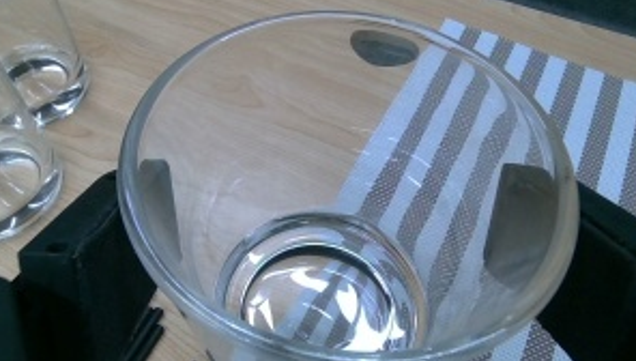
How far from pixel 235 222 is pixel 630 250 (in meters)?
0.082

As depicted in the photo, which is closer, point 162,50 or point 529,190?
point 529,190

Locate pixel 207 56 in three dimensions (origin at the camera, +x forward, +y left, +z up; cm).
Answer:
(8.4, 2.0, 2.2)

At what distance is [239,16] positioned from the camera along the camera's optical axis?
328mm

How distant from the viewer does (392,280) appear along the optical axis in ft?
0.410

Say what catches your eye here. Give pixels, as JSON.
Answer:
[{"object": "clear glass", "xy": [344, 230]}]

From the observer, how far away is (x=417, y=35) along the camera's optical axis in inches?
3.51

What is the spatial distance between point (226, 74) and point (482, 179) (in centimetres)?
5.4

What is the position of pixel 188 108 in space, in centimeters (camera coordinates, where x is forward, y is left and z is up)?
(8.5, 2.4, 1.3)

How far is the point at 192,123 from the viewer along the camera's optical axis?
0.087 meters

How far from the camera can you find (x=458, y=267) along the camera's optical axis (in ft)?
0.327

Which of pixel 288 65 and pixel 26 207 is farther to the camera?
pixel 26 207

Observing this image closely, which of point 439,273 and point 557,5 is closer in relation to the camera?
point 439,273

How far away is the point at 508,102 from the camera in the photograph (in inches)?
3.34

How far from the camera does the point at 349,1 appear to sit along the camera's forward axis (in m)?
0.339

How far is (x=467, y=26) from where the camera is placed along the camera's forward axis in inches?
12.67

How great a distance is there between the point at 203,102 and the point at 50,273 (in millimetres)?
42

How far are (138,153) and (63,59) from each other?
22.9cm
